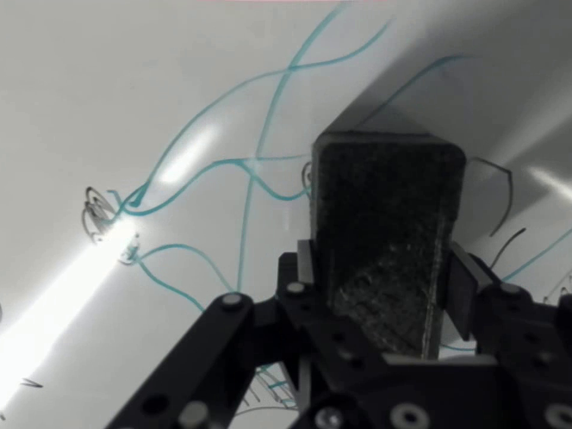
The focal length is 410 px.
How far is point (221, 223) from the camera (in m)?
0.177
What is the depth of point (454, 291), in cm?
14.5
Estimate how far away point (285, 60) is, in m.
0.148
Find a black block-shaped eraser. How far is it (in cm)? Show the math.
Pixel: (387, 197)
Opposite edges: (311, 230), (448, 250)
Size in pixels = sqrt((448 - 311)**2 + (250 - 230)**2) = 138 px
Physical size ~ 4.9 cm
Depth = focal length * physical size / size in pixels = 410 * 4.9 / 138 = 14.6 cm
